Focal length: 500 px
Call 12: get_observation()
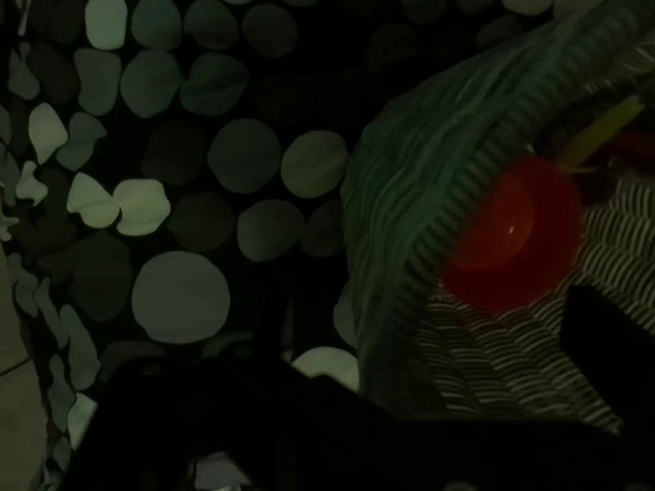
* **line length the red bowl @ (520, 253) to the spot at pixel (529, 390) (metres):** 0.115
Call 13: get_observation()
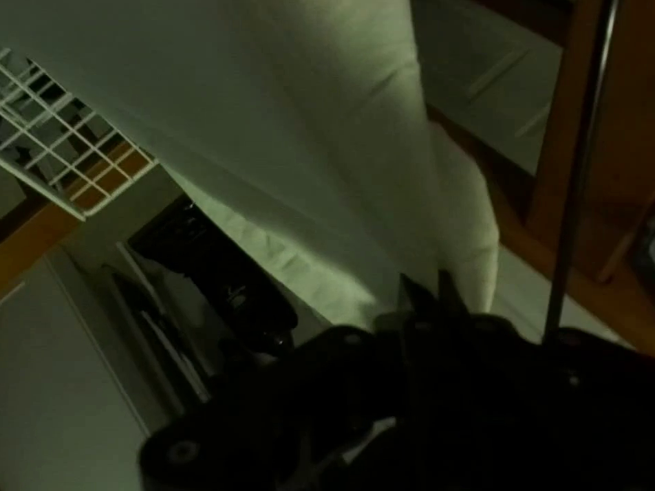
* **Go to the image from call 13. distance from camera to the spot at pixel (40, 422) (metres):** 1.565
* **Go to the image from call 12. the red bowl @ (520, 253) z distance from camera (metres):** 0.410
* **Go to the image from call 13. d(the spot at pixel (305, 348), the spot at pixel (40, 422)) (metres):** 1.776
